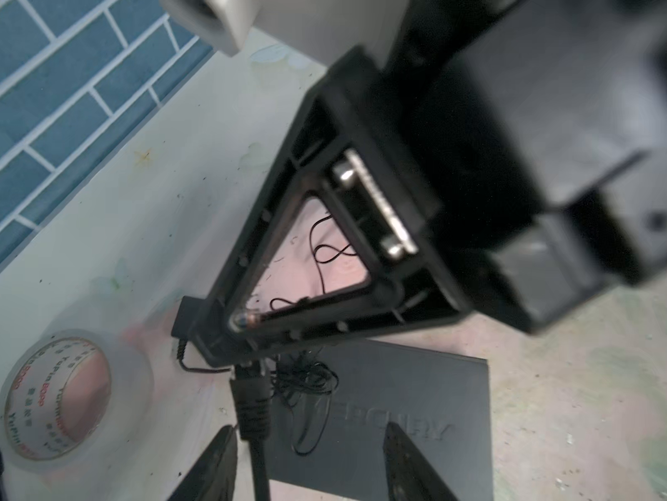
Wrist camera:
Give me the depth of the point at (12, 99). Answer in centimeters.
approximately 25.3 centimeters
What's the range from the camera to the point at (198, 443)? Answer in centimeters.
approximately 21.2 centimeters
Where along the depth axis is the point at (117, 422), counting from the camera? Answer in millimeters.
approximately 188 millimeters
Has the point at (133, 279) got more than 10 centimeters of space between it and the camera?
yes
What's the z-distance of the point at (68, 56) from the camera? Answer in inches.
approximately 11.0 inches
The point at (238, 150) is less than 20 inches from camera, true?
yes
